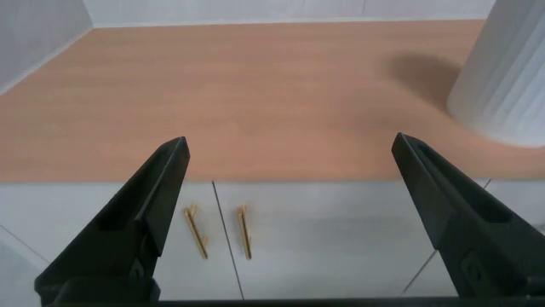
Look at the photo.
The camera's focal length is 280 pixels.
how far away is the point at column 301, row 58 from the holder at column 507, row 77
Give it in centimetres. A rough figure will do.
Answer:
37 centimetres.
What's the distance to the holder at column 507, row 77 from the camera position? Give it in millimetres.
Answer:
334 millimetres.
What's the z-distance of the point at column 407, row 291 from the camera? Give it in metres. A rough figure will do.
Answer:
0.71 metres.
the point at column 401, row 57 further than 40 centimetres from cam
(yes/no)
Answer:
Yes.
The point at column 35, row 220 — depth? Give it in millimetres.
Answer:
439 millimetres.
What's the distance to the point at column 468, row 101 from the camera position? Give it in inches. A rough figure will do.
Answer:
15 inches.
